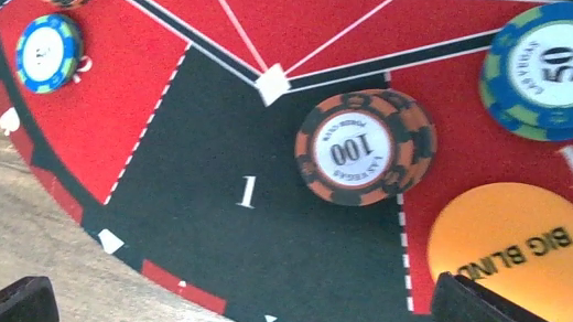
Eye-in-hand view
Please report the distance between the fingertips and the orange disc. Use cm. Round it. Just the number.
10

